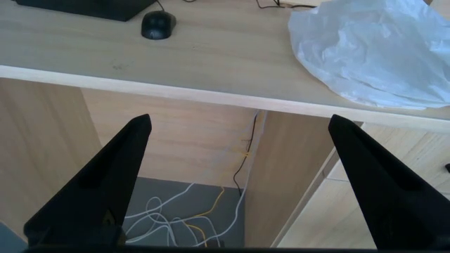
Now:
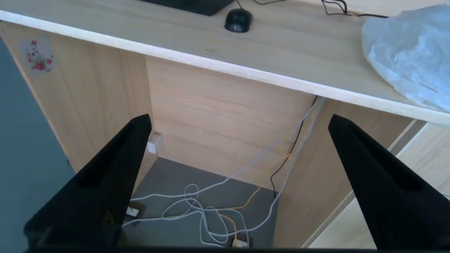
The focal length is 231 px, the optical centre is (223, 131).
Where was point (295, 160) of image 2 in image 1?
[254, 157]
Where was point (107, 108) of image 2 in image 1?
[31, 136]
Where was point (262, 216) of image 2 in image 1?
[230, 217]
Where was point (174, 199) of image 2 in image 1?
[136, 218]
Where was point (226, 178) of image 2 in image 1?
[188, 184]
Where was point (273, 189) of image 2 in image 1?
[237, 187]
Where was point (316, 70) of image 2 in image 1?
[245, 77]
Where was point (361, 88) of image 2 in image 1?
[294, 92]
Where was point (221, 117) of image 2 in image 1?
[172, 124]
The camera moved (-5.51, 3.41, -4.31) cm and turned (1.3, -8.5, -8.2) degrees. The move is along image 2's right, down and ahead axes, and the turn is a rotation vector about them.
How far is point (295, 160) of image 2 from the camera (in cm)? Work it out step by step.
In image 1: (254, 157)
Lens distortion: small
Without the rotation = (254, 157) rotated by (-1.3, 8.5, 8.2) degrees = (285, 170)
Disparity in x = 285 - 295 = -10 px
Pixels from centre = 285 - 223 = 62 px
Depth = (focal length · move right - pixels from centre · move ahead) / disparity = (231 · (-5.51) - 62 · (-4.31)) / (-10) = (-1272.81 - (-267.22)) / (-10) = -1005.59 / (-10) = 100.6 cm
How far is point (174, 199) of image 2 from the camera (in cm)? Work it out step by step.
In image 1: (136, 218)
Lens distortion: small
Without the rotation = (136, 218) rotated by (-1.3, 8.5, 8.2) degrees = (161, 209)
Disparity in x = 161 - 174 = -13 px
Pixels from centre = 161 - 223 = -62 px
Depth = (focal length · move right - pixels from centre · move ahead) / disparity = (231 · (-5.51) - (-62) · (-4.31)) / (-13) = (-1272.81 - 267.22) / (-13) = -1540.03 / (-13) = 118.5 cm
